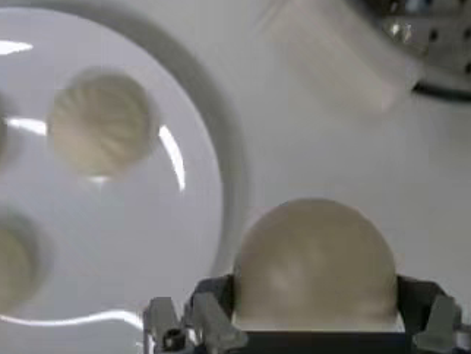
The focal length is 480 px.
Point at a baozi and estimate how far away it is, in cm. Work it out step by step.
Pixel: (312, 265)
Opposite edges: (237, 265), (395, 265)
Apparent span = 395 − 237 = 158 px
Real span ≈ 7.7 cm
Distance = focal length × real span ÷ apparent span = 480 × 7.7 ÷ 158 = 23.4 cm
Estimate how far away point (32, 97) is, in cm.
40.7
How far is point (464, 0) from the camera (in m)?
0.319
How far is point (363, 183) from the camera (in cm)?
47.1
